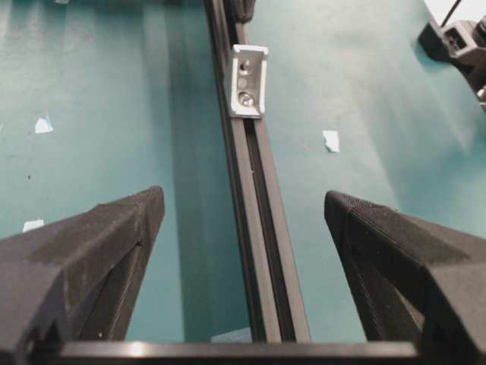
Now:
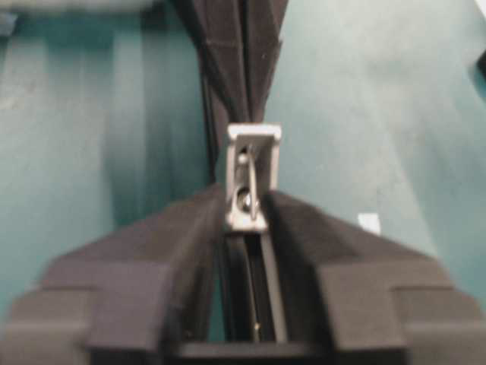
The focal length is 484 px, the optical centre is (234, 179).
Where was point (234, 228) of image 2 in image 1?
[236, 113]
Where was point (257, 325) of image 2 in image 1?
[252, 169]
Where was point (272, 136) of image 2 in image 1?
[262, 52]
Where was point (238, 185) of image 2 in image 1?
[239, 89]
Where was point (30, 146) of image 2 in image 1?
[88, 75]
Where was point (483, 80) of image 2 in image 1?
[422, 50]
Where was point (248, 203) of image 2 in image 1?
[246, 100]
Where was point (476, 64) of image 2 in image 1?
[417, 39]
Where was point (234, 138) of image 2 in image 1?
[237, 51]
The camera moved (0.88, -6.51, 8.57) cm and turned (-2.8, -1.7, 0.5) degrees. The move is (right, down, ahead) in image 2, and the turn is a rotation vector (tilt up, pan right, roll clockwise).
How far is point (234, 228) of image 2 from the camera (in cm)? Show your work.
Match in image 1: (236, 113)
Lens distortion: small
Corrected for the turn = (236, 113) rotated by (2.8, 1.7, -0.5) degrees = (250, 89)
Shift in y = 89 - 228 = -139 px
Pixels from centre = 89 - 179 = -90 px
Depth = (focal length · move down - pixels from centre · move ahead) / shift = (484 · (-6.51) - (-90) · 8.57) / (-139) = (-3150.84 - (-771.3)) / (-139) = -2379.54 / (-139) = 17.1 cm
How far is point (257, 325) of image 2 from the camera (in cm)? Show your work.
Match in image 1: (252, 169)
Lens distortion: small
Corrected for the turn = (252, 169) rotated by (2.8, 1.7, -0.5) degrees = (266, 145)
Shift in y = 145 - 325 = -180 px
Pixels from centre = 145 - 179 = -34 px
Depth = (focal length · move down - pixels from centre · move ahead) / shift = (484 · (-6.51) - (-34) · 8.57) / (-180) = (-3150.84 - (-291.38)) / (-180) = -2859.46 / (-180) = 15.9 cm
